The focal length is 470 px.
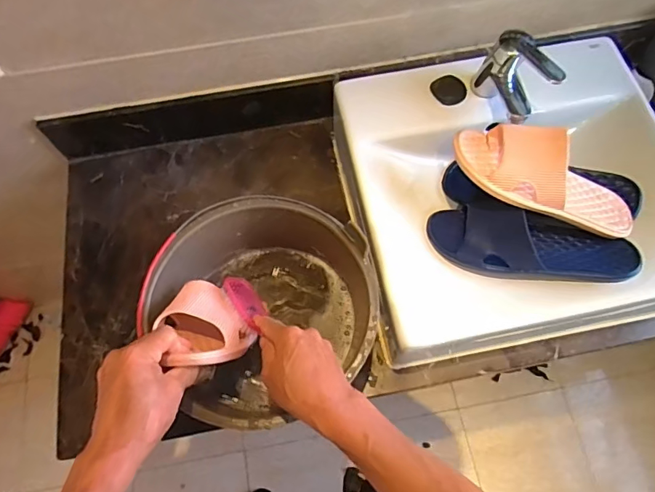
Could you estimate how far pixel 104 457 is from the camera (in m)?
0.391

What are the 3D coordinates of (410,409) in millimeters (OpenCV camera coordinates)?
(223, 438, 1270)

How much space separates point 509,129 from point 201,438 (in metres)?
1.125

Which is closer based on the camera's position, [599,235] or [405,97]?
[599,235]

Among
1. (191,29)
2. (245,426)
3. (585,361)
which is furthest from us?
(585,361)

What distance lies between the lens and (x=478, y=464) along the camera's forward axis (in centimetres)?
124.4

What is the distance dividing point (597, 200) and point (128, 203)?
2.403ft

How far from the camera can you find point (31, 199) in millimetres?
1443

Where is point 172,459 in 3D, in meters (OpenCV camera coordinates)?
(-0.416, 0.573, 1.269)

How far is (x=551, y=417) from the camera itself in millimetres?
1272

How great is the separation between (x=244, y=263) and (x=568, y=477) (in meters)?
1.048

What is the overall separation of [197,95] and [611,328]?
29.36 inches

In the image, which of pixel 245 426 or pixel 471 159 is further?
pixel 471 159

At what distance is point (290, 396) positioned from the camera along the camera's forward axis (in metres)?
0.450

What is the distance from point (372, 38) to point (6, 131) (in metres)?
1.145

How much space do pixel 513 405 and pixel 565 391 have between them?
14.2 centimetres

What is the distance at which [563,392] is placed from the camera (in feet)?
4.146

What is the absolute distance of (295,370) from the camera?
462 millimetres

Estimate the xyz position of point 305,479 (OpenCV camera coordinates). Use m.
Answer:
(-0.058, 0.622, 1.260)

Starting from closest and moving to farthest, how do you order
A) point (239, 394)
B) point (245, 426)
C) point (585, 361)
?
1. point (245, 426)
2. point (239, 394)
3. point (585, 361)

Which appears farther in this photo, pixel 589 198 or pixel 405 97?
pixel 405 97

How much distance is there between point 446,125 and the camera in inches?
28.02

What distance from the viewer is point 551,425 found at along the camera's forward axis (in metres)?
1.276
